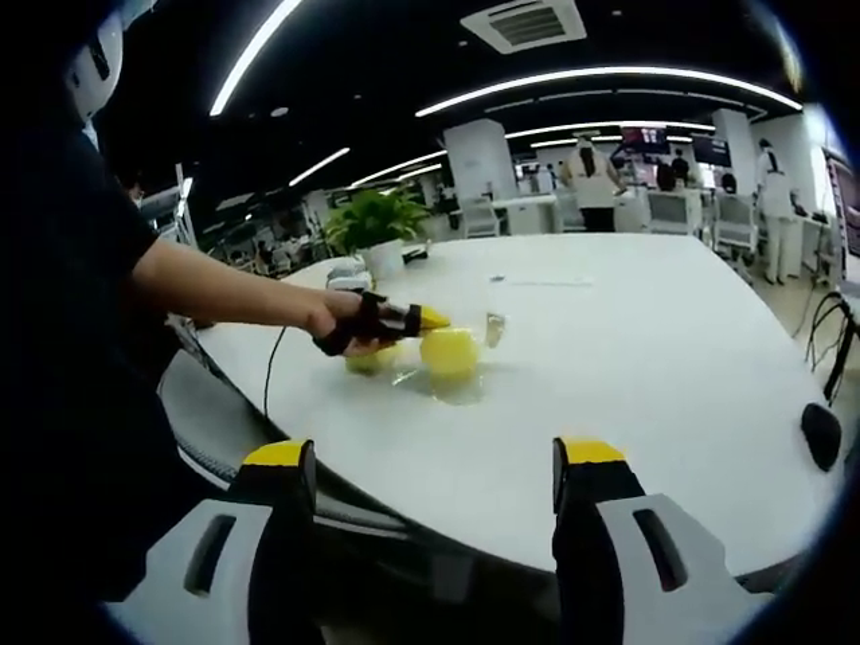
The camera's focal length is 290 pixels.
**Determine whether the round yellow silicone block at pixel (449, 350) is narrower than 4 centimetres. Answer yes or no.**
no

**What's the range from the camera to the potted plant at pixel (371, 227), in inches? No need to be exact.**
36

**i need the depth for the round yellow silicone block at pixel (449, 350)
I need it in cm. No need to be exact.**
37

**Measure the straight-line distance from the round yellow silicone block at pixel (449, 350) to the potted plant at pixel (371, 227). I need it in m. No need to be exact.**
0.67

